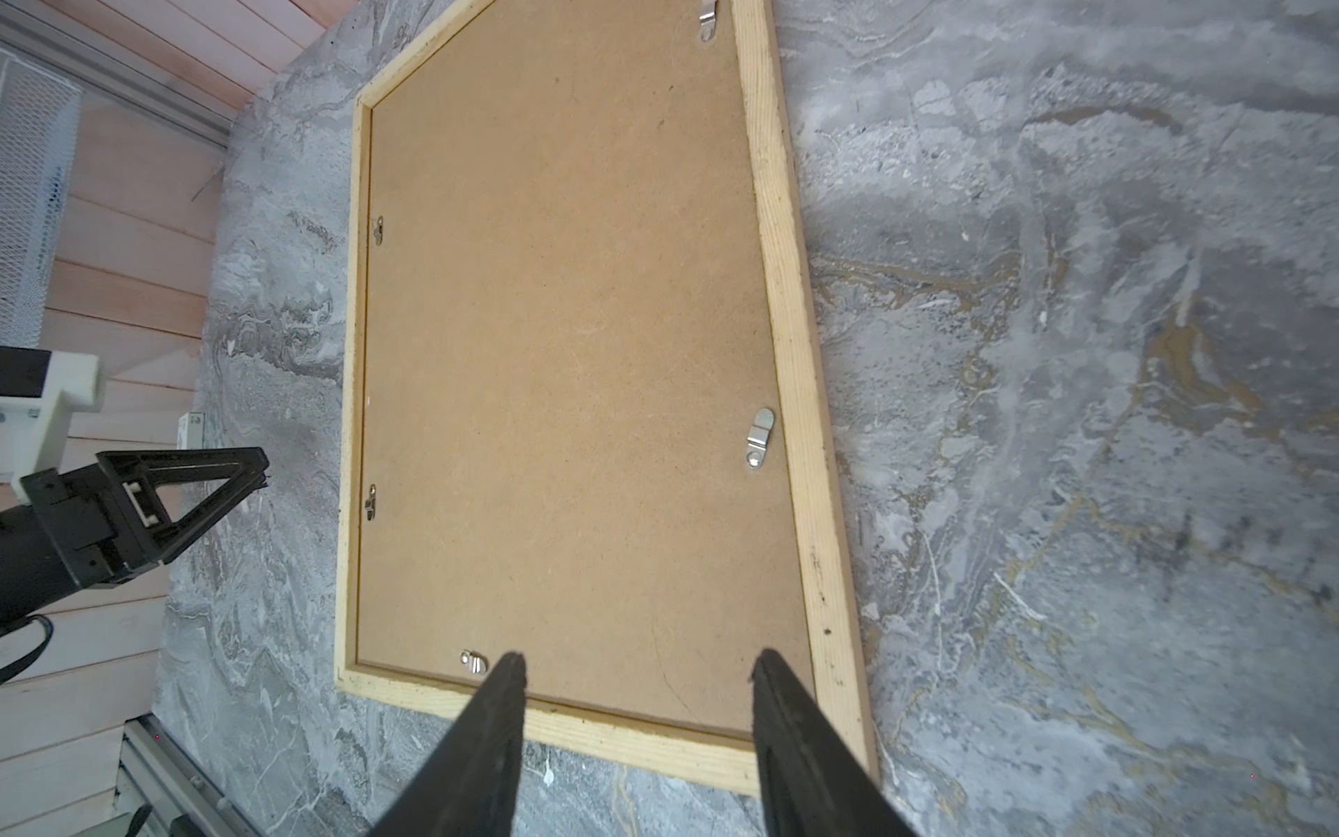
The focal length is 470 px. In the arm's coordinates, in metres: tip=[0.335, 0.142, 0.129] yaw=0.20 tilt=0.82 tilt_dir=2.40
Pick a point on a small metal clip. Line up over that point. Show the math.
Small metal clip: pixel (764, 420)
Where the gripper would land: (779, 587)
Error right in the image ≈ -0.004 m
Error up in the image ≈ 0.063 m
Image right, in the arm's axes = (cos(yaw), sin(yaw)) = (cos(0.20), sin(0.20)) = (0.980, 0.199)
Image up, in the arm's axes = (-sin(yaw), cos(yaw)) = (-0.199, 0.980)
Move = error right × image right + error up × image up = -0.004 × (0.980, 0.199) + 0.063 × (-0.199, 0.980) = (-0.016, 0.061) m
Goal = tip + move = (0.335, 0.142) + (-0.016, 0.061) = (0.319, 0.203) m
Length of the move = √((-0.016)² + 0.061²) = 0.063 m
Lined up before moving (within 0.02 m)? 0.063 ≥ 0.02, so no
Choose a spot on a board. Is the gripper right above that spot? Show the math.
Board: pixel (583, 306)
Where the gripper would land: (779, 587)
Error right in the image ≈ -0.096 m
Error up in the image ≈ 0.129 m
Image right, in the arm's axes = (cos(yaw), sin(yaw)) = (cos(0.20), sin(0.20)) = (0.980, 0.199)
Image up, in the arm's axes = (-sin(yaw), cos(yaw)) = (-0.199, 0.980)
Move = error right × image right + error up × image up = -0.096 × (0.980, 0.199) + 0.129 × (-0.199, 0.980) = (-0.120, 0.107) m
Goal = tip + move = (0.335, 0.142) + (-0.120, 0.107) = (0.215, 0.249) m
Length of the move = √((-0.120)² + 0.107²) = 0.161 m
Lined up (within 0.02 m)? 0.161 ≥ 0.02, so no
